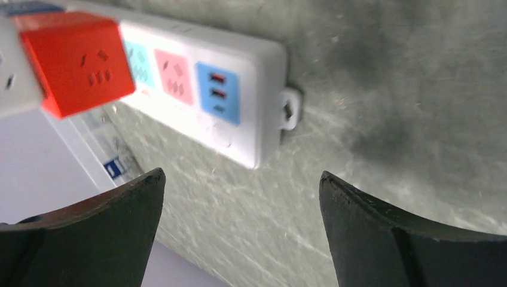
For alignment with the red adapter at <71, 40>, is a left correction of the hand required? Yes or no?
Yes.
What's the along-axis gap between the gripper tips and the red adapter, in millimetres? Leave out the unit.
77
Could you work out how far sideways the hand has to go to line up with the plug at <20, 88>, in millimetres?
left: 136
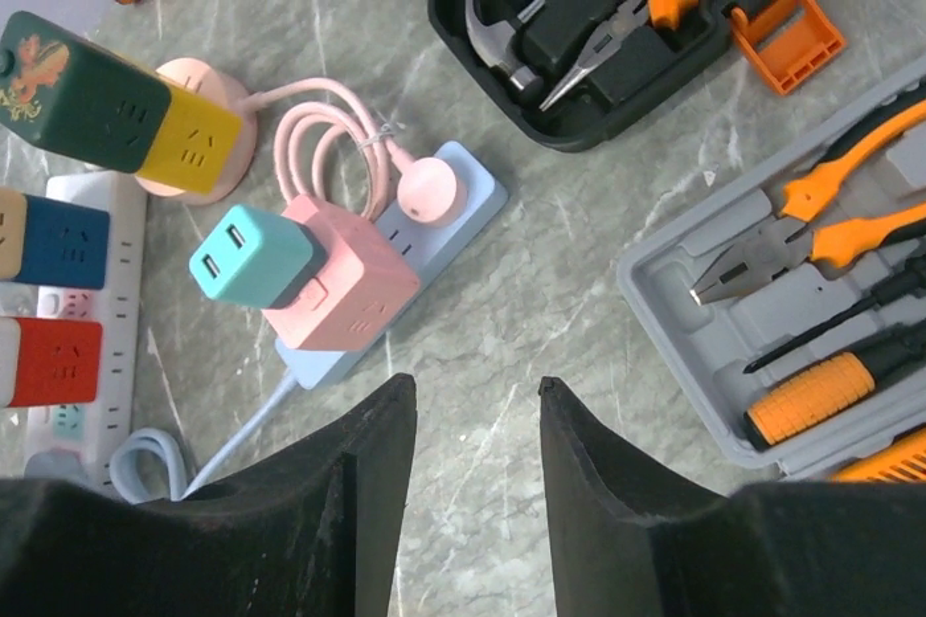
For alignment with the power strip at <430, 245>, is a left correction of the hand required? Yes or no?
Yes.
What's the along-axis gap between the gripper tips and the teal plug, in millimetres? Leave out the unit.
95
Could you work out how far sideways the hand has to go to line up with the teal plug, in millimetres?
left: 97
